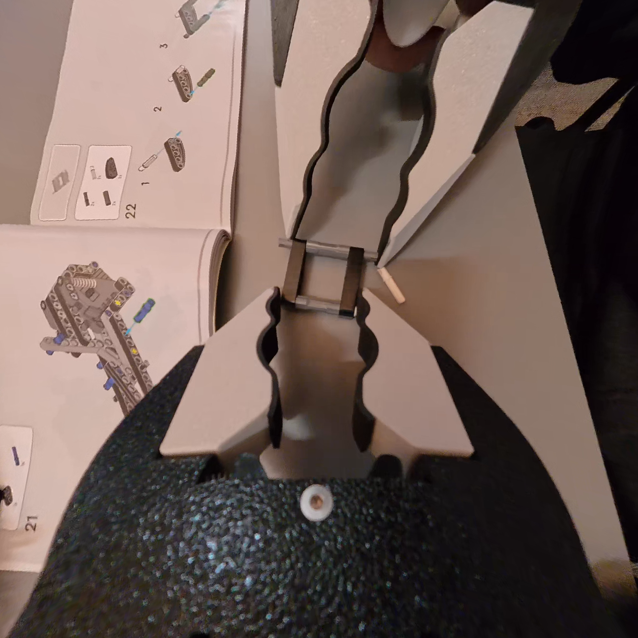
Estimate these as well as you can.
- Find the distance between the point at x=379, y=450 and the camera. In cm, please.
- ~7.2 cm
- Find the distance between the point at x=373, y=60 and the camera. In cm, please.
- ~13.9 cm
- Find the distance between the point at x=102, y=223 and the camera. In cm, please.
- ~16.6 cm
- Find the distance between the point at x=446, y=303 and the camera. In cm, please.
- ~15.5 cm
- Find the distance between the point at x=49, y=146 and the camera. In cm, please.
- ~17.8 cm
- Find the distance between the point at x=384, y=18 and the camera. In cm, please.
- ~11.2 cm
